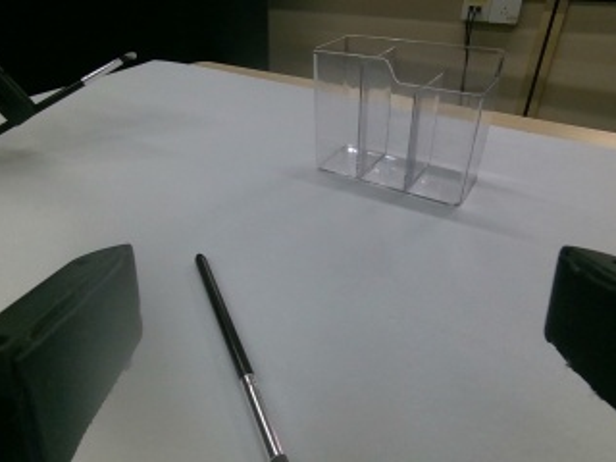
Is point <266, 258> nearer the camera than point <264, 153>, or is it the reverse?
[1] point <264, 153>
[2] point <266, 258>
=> [2] point <266, 258>
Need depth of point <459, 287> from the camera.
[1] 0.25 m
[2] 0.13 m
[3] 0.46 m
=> [1] 0.25 m
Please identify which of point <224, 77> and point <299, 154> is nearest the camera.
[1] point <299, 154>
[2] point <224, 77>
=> [1] point <299, 154>
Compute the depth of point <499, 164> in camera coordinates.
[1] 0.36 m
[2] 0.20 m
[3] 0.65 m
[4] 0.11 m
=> [1] 0.36 m
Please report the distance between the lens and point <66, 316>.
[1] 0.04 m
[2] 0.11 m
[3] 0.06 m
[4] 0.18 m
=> [3] 0.06 m
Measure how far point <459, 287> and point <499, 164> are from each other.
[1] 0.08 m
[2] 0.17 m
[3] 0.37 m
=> [2] 0.17 m
